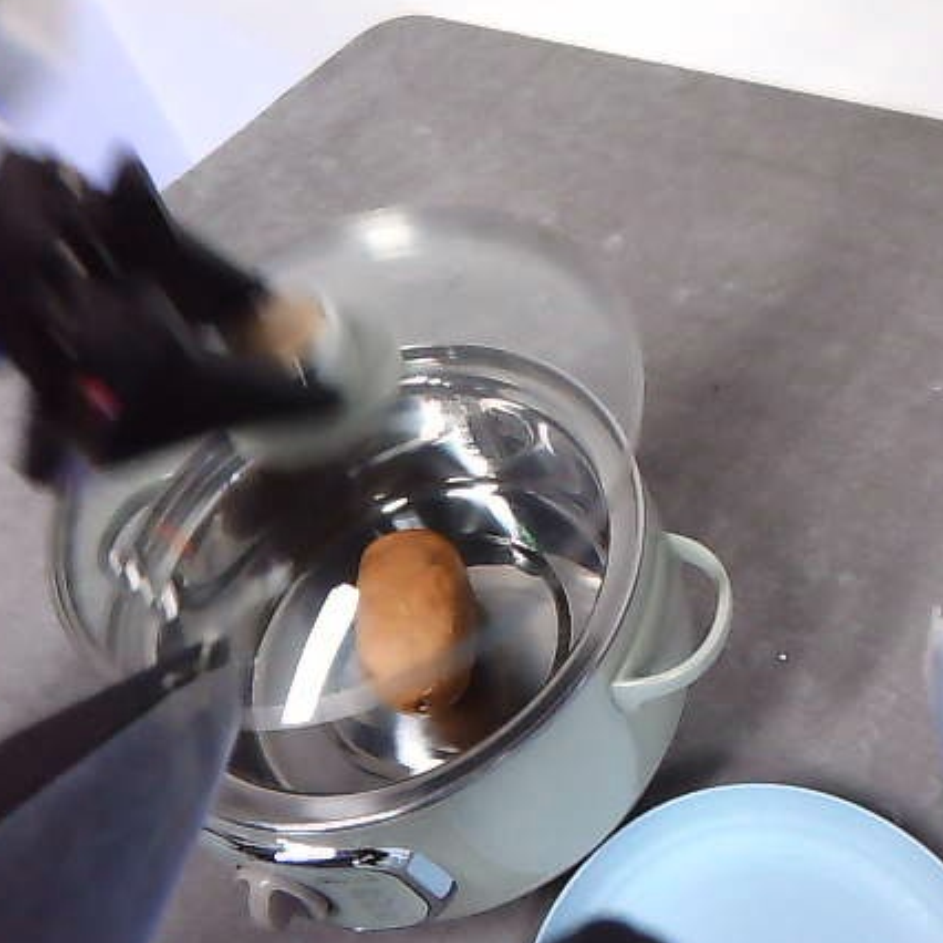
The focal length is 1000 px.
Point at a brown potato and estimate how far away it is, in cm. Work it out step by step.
Position in the image: (419, 616)
Opposite edges: (417, 530), (417, 711)
Size in pixels = 711 − 530 = 181 px
Physical size ≈ 8.2 cm
Depth = focal length × physical size / size in pixels = 1000 × 8.2 / 181 = 45.3 cm
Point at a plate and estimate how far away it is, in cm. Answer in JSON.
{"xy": [786, 895], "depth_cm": 42.6}
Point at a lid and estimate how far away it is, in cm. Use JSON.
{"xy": [541, 313], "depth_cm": 67.2}
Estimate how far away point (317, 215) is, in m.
0.806
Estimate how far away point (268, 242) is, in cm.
80.0
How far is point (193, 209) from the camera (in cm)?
85.0
